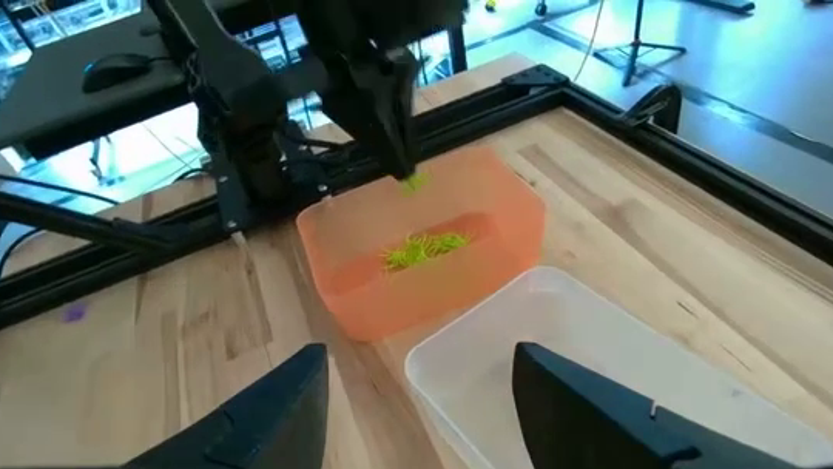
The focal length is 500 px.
Question for the scene: gripper goes 90 cm ahead in its facing direction — is the orange bin at pixel [475, 201] still beyond it? (Y/N)
N
Relative to the gripper, how far over to the left or right is the orange bin at pixel [475, 201]? Round it.
right: 8 cm
